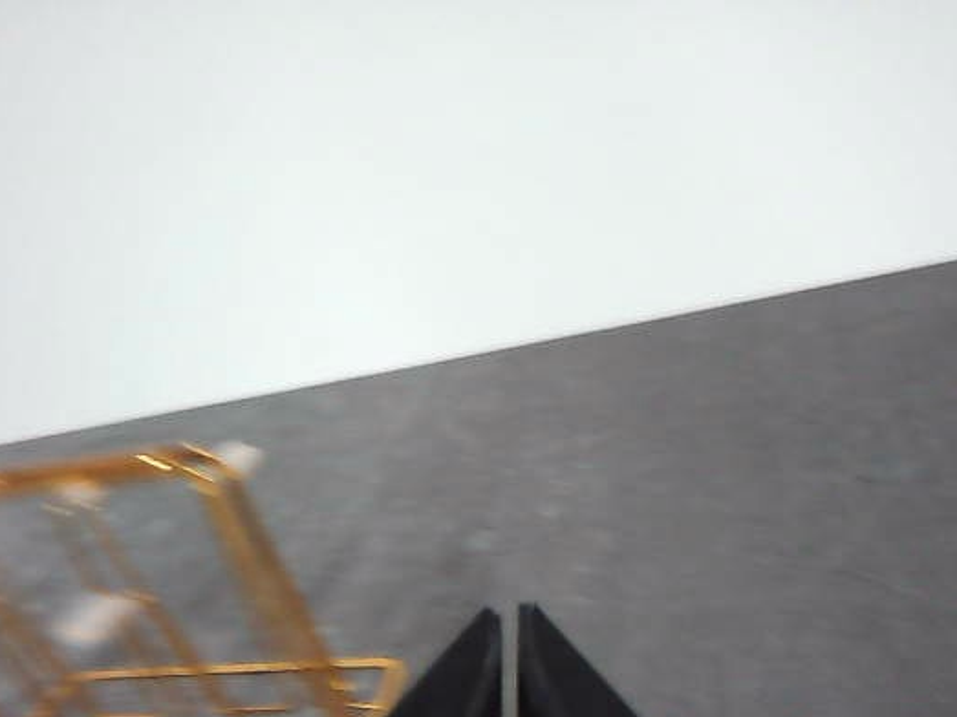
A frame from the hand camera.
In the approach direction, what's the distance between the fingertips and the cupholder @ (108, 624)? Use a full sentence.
Moving straight along its axis, the tool tip reaches the level of the cupholder @ (108, 624) after 148 millimetres.

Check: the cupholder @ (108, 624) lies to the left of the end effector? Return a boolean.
true

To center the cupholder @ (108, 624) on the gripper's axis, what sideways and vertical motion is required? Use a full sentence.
Aligning the claw with the cupholder @ (108, 624) in the gripper frame takes 142 millimetres left and 98 millimetres down.

